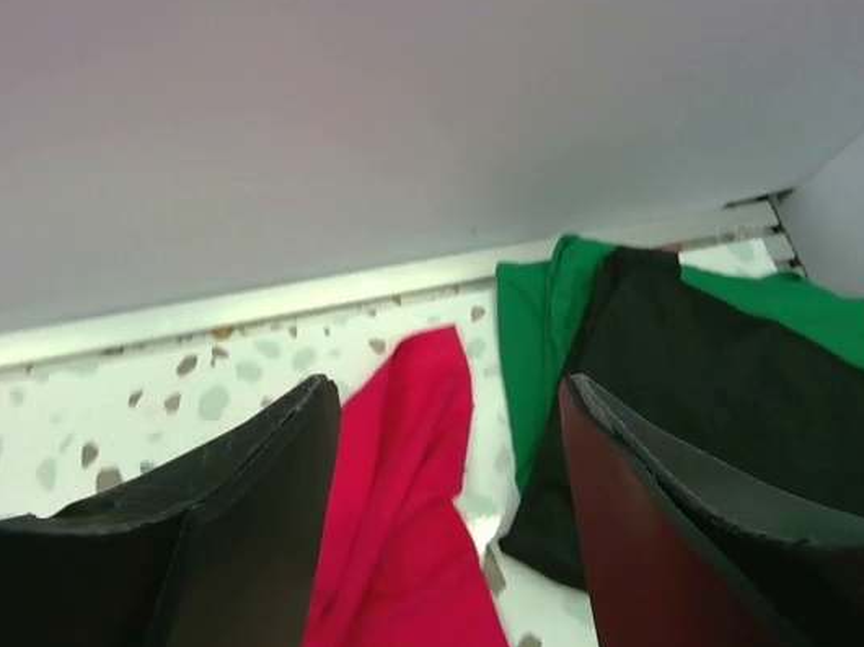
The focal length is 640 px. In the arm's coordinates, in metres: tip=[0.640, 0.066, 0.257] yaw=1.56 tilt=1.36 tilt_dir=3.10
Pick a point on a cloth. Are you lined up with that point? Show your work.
Cloth: pixel (401, 608)
Going straight down, the gripper lands at: (393, 535)
Offset right in the image ≈ 0.006 m
Offset up in the image ≈ -0.036 m
Image right, in the arm's axes = (cos(yaw), sin(yaw)) = (cos(1.56), sin(1.56)) = (0.011, 1.000)
Image up, in the arm's axes = (-sin(yaw), cos(yaw)) = (-1.000, 0.011)
Move = offset right · image right + offset up · image up = 0.006 · (0.011, 1.000) + (-0.036) · (-1.000, 0.011) = (0.036, 0.006) m
Target = tip + move = (0.640, 0.066) + (0.036, 0.006) = (0.676, 0.072) m
Length of the move = √(0.036² + 0.006²) = 0.036 m
Lined up (within 0.02 m)? 0.036 ≥ 0.02, so no
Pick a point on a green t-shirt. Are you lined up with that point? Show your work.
Green t-shirt: pixel (543, 295)
Going straight down, the gripper lands at: (393, 535)
Offset right in the image ≈ 0.086 m
Offset up in the image ≈ 0.145 m
Image right, in the arm's axes = (cos(yaw), sin(yaw)) = (cos(1.56), sin(1.56)) = (0.011, 1.000)
Image up, in the arm's axes = (-sin(yaw), cos(yaw)) = (-1.000, 0.011)
Move = offset right · image right + offset up · image up = 0.086 · (0.011, 1.000) + 0.145 · (-1.000, 0.011) = (-0.144, 0.088) m
Target = tip + move = (0.640, 0.066) + (-0.144, 0.088) = (0.496, 0.154) m
Length of the move = √((-0.144)² + 0.088²) = 0.169 m
Lined up (within 0.02 m)? 0.169 ≥ 0.02, so no
